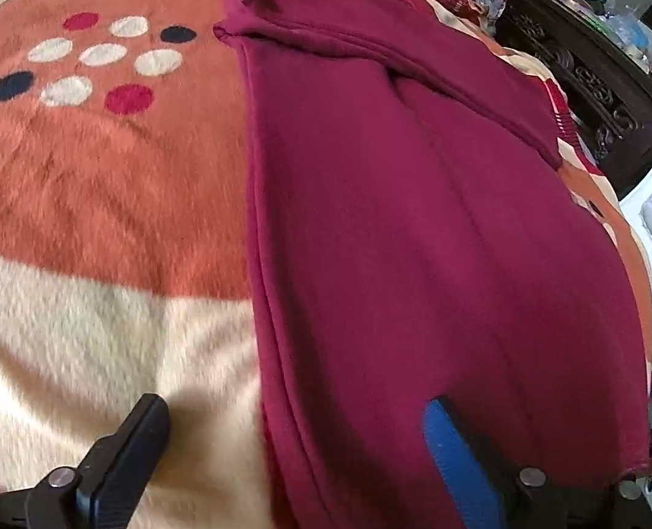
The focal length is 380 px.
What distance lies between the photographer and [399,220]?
18.1 centimetres

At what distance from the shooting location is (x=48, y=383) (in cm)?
9.4

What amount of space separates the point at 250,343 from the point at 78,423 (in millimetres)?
68

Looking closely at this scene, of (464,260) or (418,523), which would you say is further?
(464,260)

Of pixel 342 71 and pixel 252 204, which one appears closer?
pixel 252 204

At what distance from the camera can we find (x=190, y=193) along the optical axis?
156 millimetres

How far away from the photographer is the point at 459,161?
0.762 feet

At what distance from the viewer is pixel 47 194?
0.414 ft

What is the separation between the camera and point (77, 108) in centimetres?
15.4

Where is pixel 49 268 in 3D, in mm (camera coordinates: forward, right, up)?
(113, -103, 1)

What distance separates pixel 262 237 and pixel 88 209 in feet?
0.245

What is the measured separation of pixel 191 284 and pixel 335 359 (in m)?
0.060

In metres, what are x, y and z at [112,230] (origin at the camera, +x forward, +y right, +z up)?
(0.132, -0.084, 0.015)

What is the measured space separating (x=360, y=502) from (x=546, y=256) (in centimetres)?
18.5

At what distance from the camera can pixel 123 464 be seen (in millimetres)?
69

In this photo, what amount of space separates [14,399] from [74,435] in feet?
0.082

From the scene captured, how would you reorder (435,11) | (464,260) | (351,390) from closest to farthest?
(351,390)
(464,260)
(435,11)

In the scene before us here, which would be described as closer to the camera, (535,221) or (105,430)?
(105,430)

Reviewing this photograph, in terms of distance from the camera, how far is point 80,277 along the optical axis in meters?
0.117

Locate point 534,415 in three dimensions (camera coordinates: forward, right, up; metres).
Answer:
(0.137, 0.093, -0.064)

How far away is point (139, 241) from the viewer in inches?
5.29

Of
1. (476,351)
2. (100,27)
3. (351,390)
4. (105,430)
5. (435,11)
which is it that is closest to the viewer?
(105,430)
